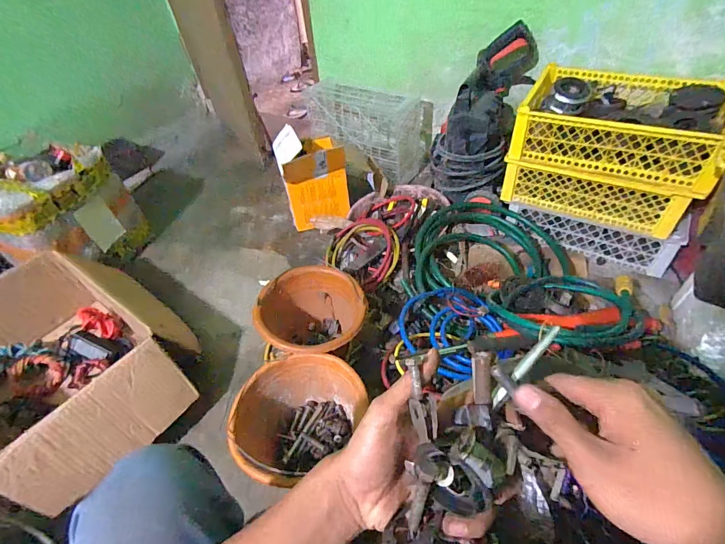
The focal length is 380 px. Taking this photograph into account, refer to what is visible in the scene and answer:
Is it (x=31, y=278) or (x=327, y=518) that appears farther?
(x=31, y=278)

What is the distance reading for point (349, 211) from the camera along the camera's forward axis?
1224 mm

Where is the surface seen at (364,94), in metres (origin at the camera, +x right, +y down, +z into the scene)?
(0.008, -0.623, 1.323)

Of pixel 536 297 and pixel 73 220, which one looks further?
pixel 73 220

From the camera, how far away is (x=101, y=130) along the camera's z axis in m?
1.61

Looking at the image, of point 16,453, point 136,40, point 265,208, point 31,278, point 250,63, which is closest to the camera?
point 16,453

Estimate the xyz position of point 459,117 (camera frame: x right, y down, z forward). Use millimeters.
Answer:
(273, -432, 1055)

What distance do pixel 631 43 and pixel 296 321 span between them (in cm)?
107.5

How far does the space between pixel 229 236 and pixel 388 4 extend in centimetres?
90.4

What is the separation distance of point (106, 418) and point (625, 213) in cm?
123.7

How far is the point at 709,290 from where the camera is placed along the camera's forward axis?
0.68 meters

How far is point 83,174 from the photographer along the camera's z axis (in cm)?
104.6

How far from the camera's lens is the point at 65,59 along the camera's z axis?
150.0 cm

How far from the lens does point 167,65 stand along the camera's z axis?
5.693ft

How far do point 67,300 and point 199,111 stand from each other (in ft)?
3.86

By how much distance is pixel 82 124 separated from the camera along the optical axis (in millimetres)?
1568

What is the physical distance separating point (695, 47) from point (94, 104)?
2055 millimetres

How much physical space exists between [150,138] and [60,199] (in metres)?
0.84

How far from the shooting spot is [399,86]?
50.00 inches

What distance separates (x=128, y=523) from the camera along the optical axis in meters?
0.31

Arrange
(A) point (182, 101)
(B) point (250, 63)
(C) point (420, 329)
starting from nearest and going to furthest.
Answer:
1. (C) point (420, 329)
2. (A) point (182, 101)
3. (B) point (250, 63)

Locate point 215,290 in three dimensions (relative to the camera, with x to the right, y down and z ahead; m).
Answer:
(-0.442, 0.055, 1.131)

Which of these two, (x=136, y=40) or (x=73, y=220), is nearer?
(x=73, y=220)
